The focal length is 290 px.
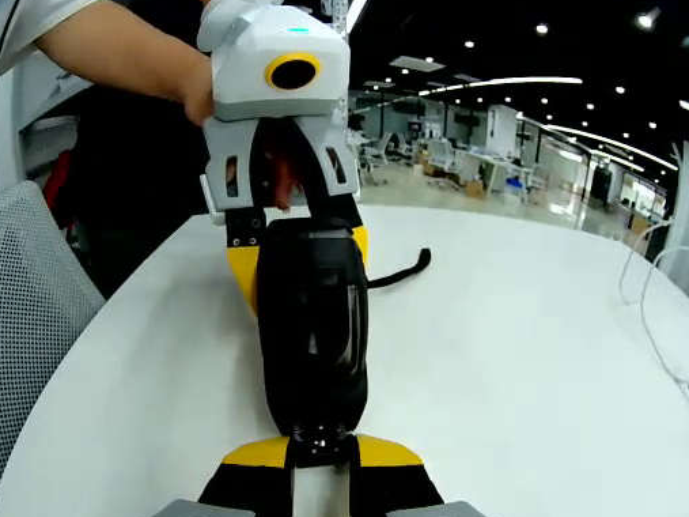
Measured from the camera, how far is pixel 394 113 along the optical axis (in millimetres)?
5019

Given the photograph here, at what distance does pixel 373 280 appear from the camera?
0.25 meters

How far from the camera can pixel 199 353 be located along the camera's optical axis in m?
0.17

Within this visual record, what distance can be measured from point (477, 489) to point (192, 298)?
0.827 feet

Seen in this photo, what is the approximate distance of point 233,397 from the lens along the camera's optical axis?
0.14 meters

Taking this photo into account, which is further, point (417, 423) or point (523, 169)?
point (523, 169)

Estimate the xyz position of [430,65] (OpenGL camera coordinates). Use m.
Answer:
(1.453, 3.222, -3.852)

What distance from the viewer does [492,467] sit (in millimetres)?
102

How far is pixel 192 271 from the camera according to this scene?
0.27 meters

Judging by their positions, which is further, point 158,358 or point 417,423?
point 158,358

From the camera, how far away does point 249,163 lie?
0.532 feet

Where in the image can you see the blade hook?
(320, 442)

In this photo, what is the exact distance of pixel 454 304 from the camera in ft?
0.76

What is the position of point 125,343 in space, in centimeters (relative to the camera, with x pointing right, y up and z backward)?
(-16.7, -6.0, -16.6)

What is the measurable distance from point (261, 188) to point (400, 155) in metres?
5.17

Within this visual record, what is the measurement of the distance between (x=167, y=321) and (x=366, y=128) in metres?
5.51

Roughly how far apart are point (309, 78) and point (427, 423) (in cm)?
19.1

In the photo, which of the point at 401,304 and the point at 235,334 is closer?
the point at 235,334
